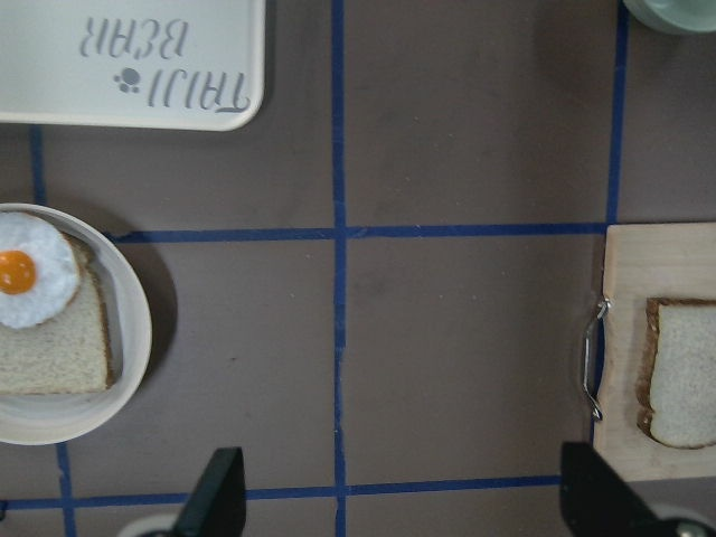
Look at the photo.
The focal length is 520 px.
- As seen in the frame, should the cutting board at (652,260) be carried up or down to reach the plate at (36,420)?
- down
- In this wrist photo, which way must the plate at (36,420) be shifted sideways to sit at the horizontal centre?
- right
- quick one: in the image, would the plate at (36,420) go down or up to get to the fried egg at (38,265)?
- up
- Would the gripper be moving toward the bread at (677,379) if it traveled left?
- no
- Which side should the gripper move toward to decrease its distance from the cutting board at (652,260)?
- right
